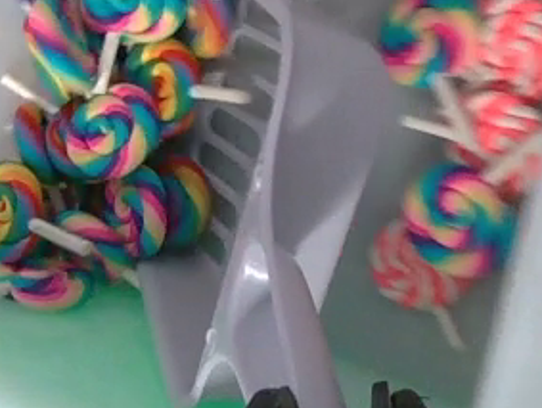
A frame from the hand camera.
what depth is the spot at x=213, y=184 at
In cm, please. about 20.0cm
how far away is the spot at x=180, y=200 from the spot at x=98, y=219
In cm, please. about 2.3cm
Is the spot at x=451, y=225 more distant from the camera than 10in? no
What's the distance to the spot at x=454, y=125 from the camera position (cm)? about 16.5cm
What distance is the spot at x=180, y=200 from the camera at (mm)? about 196mm
